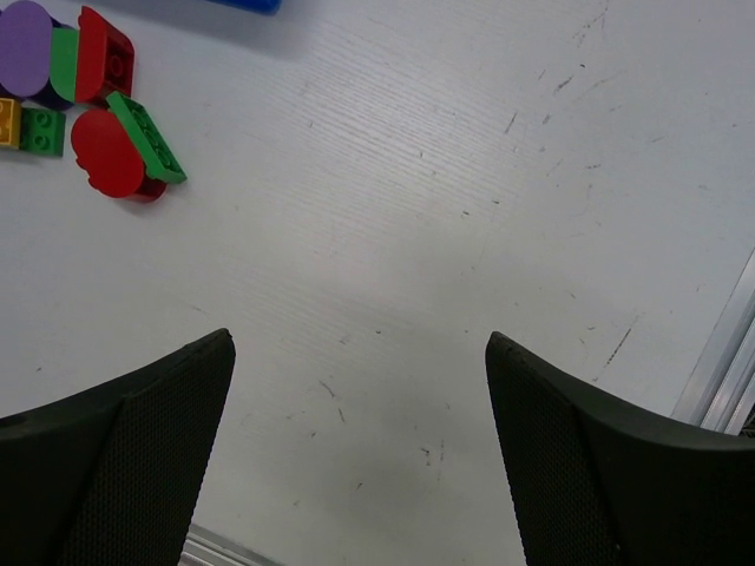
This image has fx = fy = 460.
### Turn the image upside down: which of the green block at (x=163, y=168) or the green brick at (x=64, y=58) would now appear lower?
the green brick

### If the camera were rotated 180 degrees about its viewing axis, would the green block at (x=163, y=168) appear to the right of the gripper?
yes

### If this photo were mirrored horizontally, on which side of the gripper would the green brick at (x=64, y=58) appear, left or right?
right

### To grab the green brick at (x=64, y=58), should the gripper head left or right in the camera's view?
left

